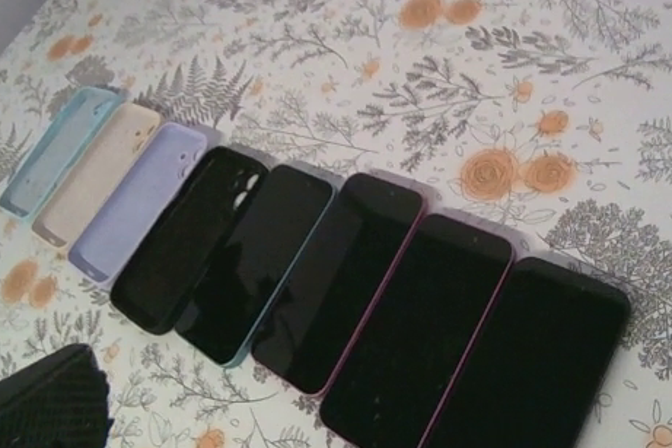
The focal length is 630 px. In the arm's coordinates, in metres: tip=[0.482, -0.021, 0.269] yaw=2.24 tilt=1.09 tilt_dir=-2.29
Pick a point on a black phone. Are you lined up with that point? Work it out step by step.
Black phone: pixel (353, 248)
Where the gripper would land, going straight down: below the image
Gap right in the image ≈ -0.144 m
Gap up in the image ≈ 0.168 m
Image right, in the arm's axes = (cos(yaw), sin(yaw)) = (cos(2.24), sin(2.24)) = (-0.620, 0.784)
Image up, in the arm's axes = (-sin(yaw), cos(yaw)) = (-0.784, -0.620)
Move = gap right · image right + gap up · image up = -0.144 · (-0.620, 0.784) + 0.168 · (-0.784, -0.620) = (-0.042, -0.217) m
Target = tip + move = (0.482, -0.021) + (-0.042, -0.217) = (0.440, -0.238) m
Length of the move = √((-0.042)² + (-0.217)²) = 0.221 m
Lined up (within 0.02 m)? 0.221 ≥ 0.02, so no
